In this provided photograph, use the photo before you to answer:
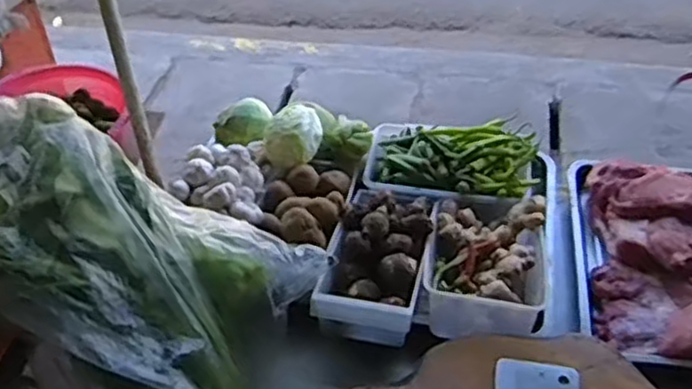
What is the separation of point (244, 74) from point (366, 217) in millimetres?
1964

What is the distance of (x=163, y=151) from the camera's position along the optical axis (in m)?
2.617

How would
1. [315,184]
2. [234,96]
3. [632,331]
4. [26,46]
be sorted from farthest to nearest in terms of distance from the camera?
[234,96], [26,46], [315,184], [632,331]

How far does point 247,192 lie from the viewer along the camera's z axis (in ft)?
3.343

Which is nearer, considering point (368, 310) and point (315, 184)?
point (368, 310)

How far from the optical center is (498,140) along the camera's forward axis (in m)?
1.116

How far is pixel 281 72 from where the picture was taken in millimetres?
2831

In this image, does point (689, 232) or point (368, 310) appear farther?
point (689, 232)

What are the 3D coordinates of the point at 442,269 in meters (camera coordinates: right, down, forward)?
(0.134, 0.104, 0.992)

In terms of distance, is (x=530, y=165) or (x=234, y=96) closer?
(x=530, y=165)

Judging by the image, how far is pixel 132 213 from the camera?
2.732 feet

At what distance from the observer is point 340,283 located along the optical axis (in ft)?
3.183

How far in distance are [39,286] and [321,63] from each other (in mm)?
2133

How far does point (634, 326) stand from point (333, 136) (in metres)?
0.516

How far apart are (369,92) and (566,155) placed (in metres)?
0.772

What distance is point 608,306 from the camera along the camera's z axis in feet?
3.297

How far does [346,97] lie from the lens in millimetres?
2757

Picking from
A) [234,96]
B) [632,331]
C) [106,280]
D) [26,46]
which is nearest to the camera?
[106,280]

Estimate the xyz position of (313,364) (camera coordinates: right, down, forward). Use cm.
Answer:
(-4.3, 22.3, 93.6)

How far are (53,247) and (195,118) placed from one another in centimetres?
207.4

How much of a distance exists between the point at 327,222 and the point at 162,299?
27.2 centimetres

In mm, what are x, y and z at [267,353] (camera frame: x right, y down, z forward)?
(-102, 207, 927)

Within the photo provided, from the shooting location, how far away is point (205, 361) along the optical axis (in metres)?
0.839
